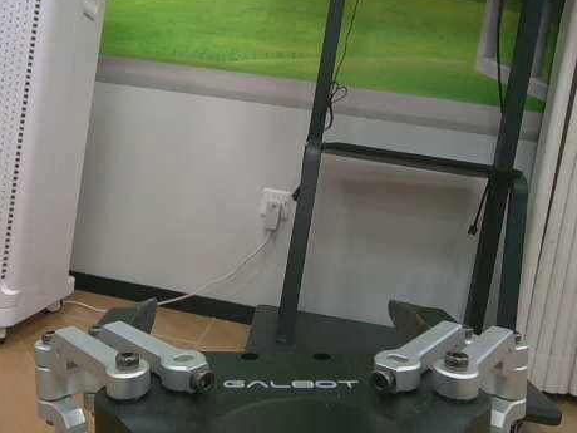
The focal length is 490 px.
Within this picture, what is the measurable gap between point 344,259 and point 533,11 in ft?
2.798

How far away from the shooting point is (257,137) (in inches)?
59.81

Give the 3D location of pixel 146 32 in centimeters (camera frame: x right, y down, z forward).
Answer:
(-45.1, -58.5, 150.5)

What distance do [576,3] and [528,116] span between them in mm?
311

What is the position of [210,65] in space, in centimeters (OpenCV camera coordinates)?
(-24.5, -47.0, 150.5)

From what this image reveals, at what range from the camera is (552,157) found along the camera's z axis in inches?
53.01

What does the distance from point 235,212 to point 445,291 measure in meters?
0.685

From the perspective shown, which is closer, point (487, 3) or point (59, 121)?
point (59, 121)

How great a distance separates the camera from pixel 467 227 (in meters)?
1.513

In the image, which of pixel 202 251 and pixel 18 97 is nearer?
pixel 18 97

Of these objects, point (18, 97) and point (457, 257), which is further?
point (457, 257)

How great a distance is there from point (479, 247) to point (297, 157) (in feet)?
1.899

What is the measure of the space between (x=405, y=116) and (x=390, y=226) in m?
0.335

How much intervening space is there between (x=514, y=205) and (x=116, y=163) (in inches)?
45.75

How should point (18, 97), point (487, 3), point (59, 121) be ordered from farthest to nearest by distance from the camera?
point (487, 3) > point (59, 121) > point (18, 97)

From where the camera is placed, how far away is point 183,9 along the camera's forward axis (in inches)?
58.75

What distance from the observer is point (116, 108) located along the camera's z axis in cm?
153.4

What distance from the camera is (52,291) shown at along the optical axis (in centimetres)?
125.9

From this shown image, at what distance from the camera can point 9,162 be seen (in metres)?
1.027

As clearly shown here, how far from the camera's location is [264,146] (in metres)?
1.521

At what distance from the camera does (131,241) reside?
5.165 feet

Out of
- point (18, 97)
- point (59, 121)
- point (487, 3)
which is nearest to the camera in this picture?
point (18, 97)

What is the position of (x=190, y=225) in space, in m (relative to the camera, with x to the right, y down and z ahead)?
(-0.316, 0.028, 1.558)
